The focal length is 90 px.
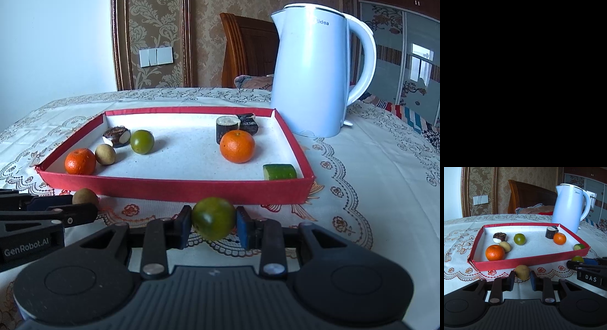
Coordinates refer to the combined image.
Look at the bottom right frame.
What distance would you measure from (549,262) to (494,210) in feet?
3.298

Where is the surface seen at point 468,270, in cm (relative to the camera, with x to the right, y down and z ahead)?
(-12.5, 4.8, 17.4)

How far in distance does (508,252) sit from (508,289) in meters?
0.149

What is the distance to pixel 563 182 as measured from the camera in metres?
2.671

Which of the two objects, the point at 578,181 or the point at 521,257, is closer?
the point at 521,257

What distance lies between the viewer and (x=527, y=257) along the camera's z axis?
0.600 feet

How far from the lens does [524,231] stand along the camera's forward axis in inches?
13.86

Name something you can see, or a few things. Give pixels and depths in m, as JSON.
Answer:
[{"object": "tan longan-like fruit", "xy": [522, 272], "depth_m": 0.158}]

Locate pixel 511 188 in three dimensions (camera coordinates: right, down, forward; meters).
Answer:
(-0.176, -0.778, 1.032)

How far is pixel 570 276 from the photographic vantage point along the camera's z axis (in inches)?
7.36

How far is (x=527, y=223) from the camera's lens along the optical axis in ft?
1.150

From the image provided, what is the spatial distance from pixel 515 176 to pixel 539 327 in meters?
1.494

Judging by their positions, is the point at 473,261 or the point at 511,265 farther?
the point at 511,265

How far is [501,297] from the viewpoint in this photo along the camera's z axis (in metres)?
0.063

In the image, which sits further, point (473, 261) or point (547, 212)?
point (547, 212)

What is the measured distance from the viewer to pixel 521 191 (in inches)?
44.86

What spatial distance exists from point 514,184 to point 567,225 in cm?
103.7

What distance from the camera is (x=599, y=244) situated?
0.351 m
